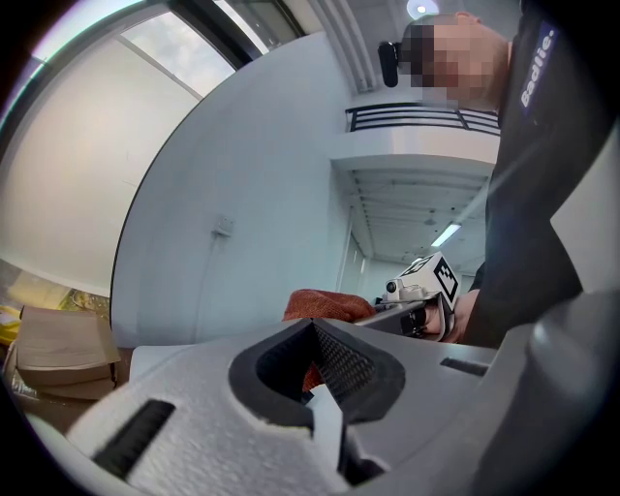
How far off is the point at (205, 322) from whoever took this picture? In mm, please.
approx. 538 mm
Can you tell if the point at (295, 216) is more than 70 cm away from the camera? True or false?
true
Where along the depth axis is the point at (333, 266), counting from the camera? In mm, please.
approx. 2014 mm
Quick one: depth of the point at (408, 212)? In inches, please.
approx. 97.4 in
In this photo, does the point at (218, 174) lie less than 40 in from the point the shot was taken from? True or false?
true
